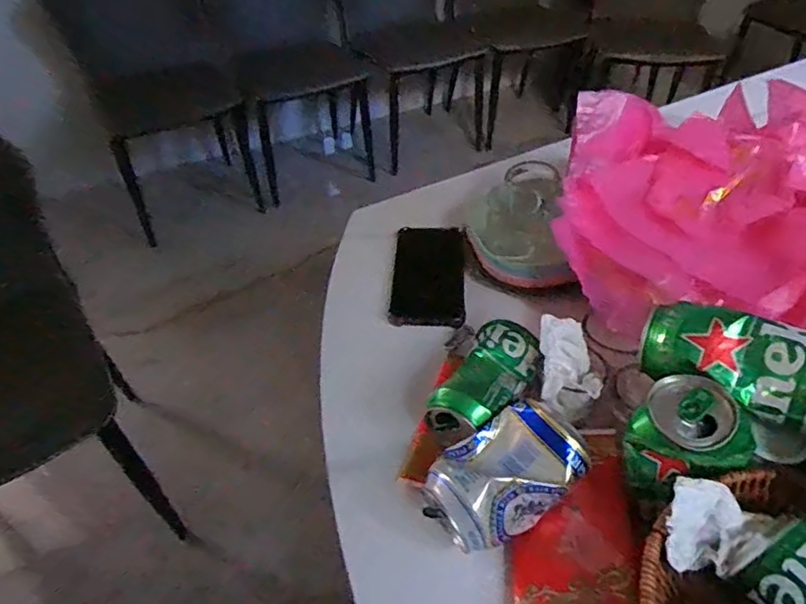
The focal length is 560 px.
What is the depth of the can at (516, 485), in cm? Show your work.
Opposite edges: (453, 542), (570, 425)
Physical size ≈ 11.4 cm
Size in the image = √((570 − 453)² + (542 − 425)²) = 165 px
Distance from the camera = focal length × physical size ÷ size in the image = 560 × 11.4 ÷ 165 = 38.7 cm
